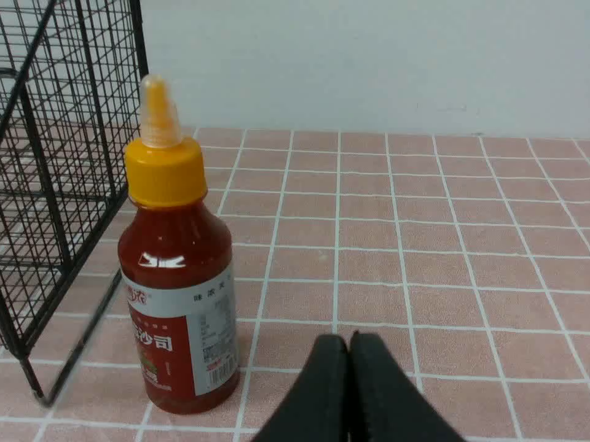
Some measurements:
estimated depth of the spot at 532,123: 0.576 m
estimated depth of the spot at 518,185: 0.497 m
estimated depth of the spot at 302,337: 0.348 m
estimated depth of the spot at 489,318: 0.356 m
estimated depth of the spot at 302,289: 0.388 m
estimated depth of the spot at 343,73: 0.567 m
